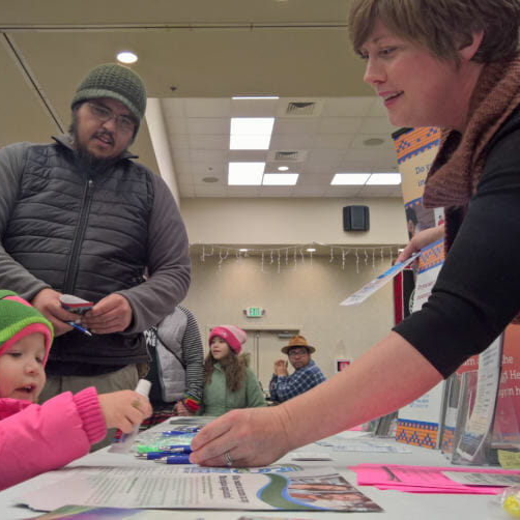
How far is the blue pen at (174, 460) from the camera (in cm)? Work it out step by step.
Edge pixels: (157, 460), (189, 458)
Actual span parallel to the image plane: about 5.3 cm
Span in the image = sqrt((189 - 157)^2 + (460 - 458)^2) = 32 px
Focal length: about 580 px
Distance = focal length * actual span / span in the image = 580 * 5.3 / 32 = 96.1 cm
